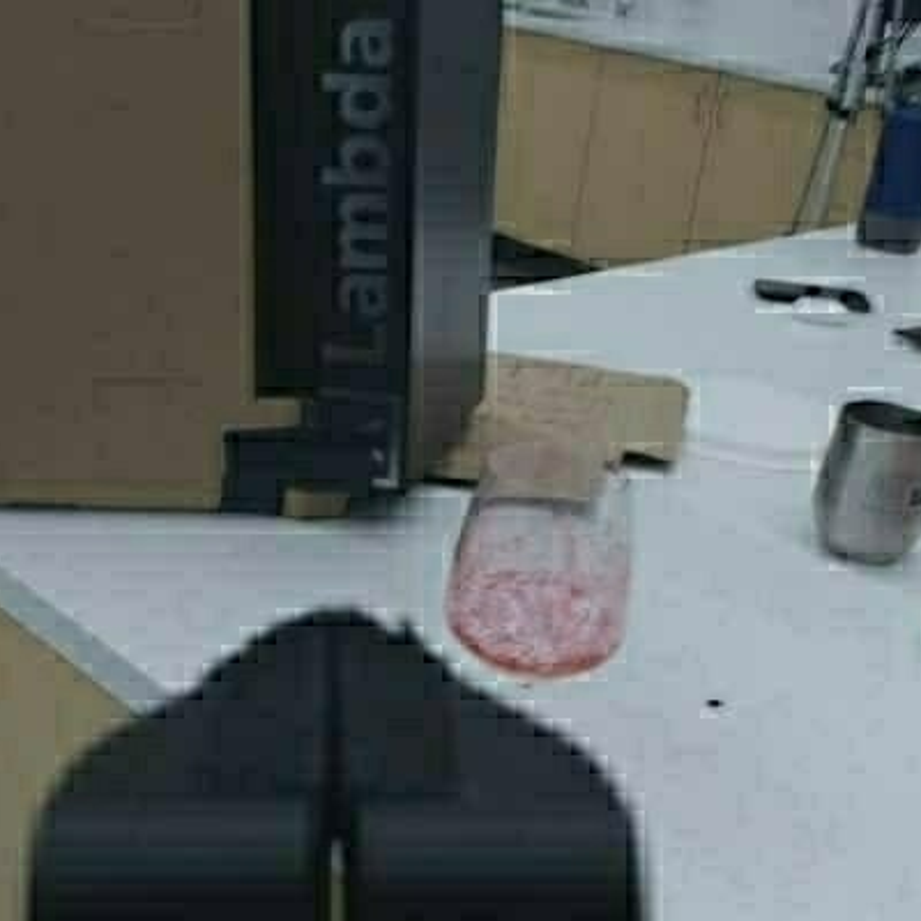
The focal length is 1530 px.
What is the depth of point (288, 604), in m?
0.955
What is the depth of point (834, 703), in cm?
91.5
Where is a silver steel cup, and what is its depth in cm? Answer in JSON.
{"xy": [885, 459], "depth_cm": 106.5}
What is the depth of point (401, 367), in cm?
100.5
